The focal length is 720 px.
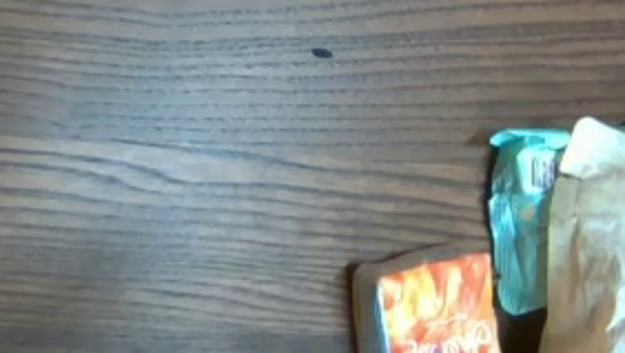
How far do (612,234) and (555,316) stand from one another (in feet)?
0.129

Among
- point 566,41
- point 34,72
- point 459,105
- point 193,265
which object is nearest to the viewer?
point 34,72

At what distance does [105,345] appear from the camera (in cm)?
26.5

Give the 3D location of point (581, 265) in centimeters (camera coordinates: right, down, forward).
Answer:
(10.2, 3.4, 29.7)

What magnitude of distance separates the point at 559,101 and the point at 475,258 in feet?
0.299

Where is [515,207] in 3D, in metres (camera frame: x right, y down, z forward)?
(0.082, 0.013, 0.316)

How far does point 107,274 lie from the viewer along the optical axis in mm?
265

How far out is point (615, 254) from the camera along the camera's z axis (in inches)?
11.47

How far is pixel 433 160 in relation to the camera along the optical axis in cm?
31.9

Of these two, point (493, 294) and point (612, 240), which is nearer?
point (612, 240)

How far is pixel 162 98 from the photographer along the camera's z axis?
273 mm

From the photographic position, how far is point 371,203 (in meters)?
0.308

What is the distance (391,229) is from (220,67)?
0.099m

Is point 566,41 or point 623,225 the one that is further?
point 566,41

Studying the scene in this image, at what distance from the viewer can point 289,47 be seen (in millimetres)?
294

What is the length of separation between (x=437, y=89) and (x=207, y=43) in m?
0.103

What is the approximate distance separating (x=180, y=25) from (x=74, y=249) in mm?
95

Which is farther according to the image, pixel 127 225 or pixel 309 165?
pixel 309 165

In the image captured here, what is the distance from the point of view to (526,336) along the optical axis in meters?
0.334

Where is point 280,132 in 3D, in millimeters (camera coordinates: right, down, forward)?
(-14, -18, 292)

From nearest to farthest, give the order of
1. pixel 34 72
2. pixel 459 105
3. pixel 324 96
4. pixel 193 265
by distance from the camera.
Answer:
pixel 34 72
pixel 193 265
pixel 324 96
pixel 459 105

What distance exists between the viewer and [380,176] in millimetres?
310
